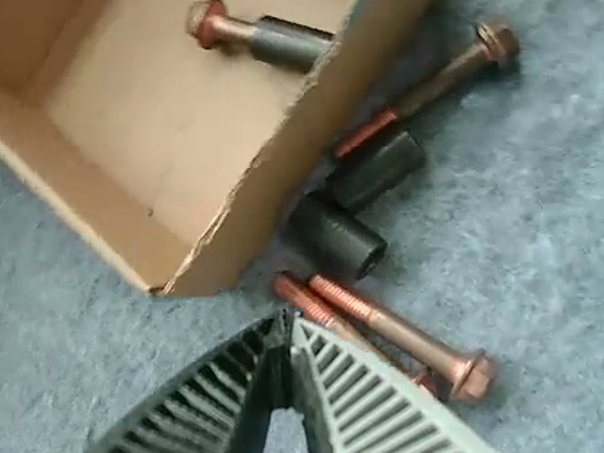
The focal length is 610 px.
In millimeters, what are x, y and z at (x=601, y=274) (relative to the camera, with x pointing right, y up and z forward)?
(98, -16, 195)

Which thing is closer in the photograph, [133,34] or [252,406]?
[252,406]

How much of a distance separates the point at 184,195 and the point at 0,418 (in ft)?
0.471

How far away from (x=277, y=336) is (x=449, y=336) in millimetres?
108

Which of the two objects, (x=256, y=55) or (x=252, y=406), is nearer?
(x=252, y=406)

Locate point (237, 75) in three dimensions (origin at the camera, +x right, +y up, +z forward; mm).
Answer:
(-27, 63, 256)

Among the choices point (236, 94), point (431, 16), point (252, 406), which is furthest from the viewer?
point (236, 94)

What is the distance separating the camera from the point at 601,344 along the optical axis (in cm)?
19.3

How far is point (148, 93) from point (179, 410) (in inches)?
7.98

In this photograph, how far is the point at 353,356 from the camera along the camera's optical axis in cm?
11.2

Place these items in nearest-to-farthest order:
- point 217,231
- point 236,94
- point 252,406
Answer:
point 252,406, point 217,231, point 236,94

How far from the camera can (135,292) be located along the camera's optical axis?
0.269 metres

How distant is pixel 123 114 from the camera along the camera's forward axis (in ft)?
0.913

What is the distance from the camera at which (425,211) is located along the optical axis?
0.220 m

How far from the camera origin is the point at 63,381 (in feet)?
0.919

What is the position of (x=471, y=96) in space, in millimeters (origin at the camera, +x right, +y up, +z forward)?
(61, 47, 218)

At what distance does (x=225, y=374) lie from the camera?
0.108 meters

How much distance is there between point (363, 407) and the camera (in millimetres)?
99

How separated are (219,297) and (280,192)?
55 mm

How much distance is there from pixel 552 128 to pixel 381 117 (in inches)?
2.33

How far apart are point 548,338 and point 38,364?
22.4 cm

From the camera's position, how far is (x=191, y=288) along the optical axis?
21.6 cm
